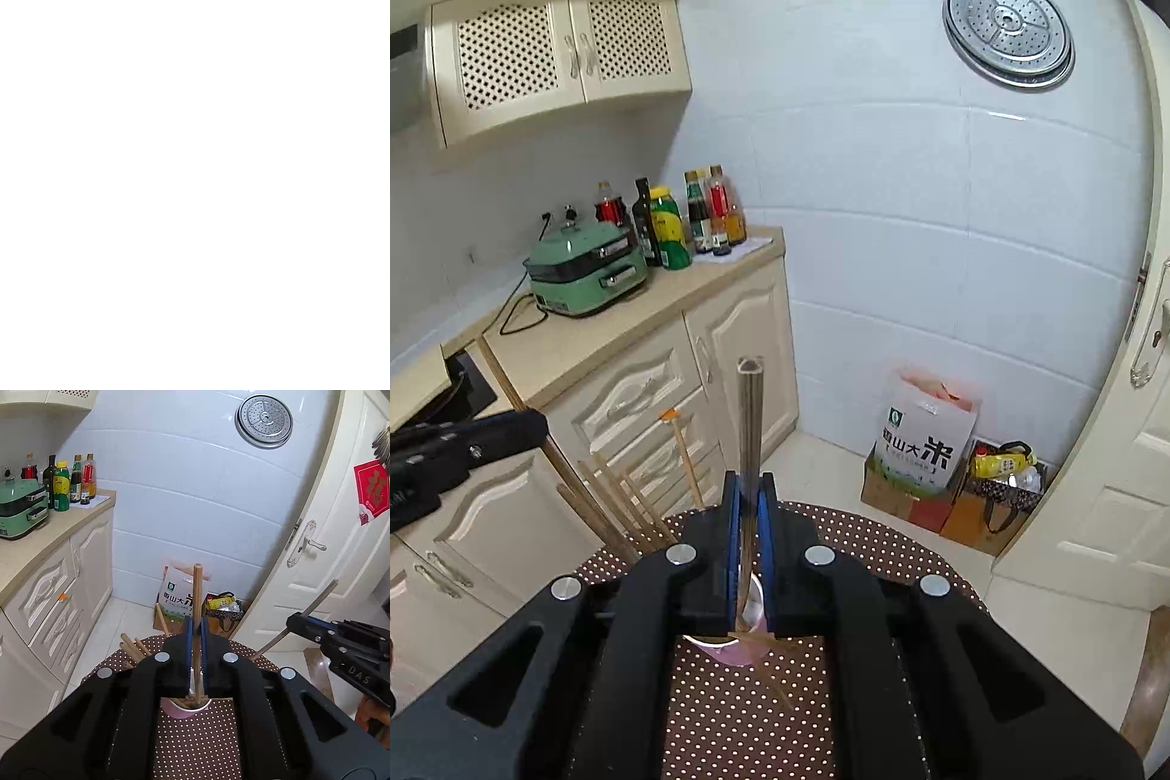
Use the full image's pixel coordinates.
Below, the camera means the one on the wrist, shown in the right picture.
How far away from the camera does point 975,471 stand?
3.017 ft

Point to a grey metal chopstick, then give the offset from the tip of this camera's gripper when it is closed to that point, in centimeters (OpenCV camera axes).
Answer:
(750,420), offset (0.4, -2.9, -3.5)

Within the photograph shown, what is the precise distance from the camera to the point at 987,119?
52.0 cm

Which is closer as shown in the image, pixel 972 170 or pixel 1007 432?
pixel 972 170

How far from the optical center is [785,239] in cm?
102.0

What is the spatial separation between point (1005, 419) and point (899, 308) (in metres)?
0.432

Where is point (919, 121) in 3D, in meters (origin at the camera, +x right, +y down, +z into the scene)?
(0.320, -0.582, 0.611)

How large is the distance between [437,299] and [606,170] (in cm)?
68.8

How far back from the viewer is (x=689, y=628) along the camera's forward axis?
6.3 centimetres

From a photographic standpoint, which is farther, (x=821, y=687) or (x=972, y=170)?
(x=972, y=170)

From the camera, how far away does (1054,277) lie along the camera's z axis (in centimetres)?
63.4

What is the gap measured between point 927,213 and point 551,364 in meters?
0.878

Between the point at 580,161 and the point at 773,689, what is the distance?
1.361 m

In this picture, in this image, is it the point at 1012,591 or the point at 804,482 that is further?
the point at 804,482

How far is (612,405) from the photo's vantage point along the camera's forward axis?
72.6cm

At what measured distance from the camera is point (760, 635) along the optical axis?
0.843 ft

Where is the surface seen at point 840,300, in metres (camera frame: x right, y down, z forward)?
(0.176, -0.258, 1.036)

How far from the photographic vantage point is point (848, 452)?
140.3 centimetres
